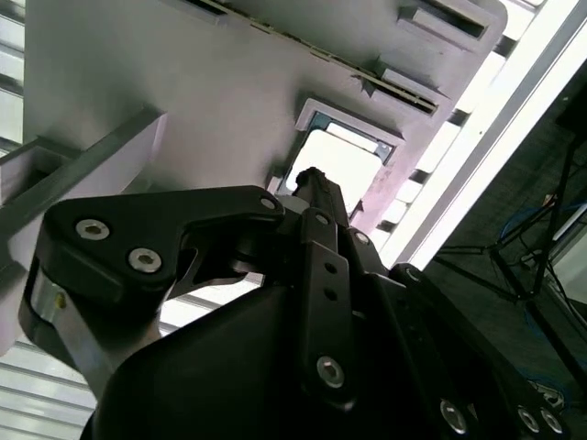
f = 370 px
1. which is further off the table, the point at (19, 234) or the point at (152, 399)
the point at (152, 399)
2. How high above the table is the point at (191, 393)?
6.5 inches
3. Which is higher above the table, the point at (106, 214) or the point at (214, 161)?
the point at (106, 214)
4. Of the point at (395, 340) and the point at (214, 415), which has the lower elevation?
the point at (395, 340)
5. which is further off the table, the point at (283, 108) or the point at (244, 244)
the point at (244, 244)
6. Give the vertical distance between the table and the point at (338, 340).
6.0 inches
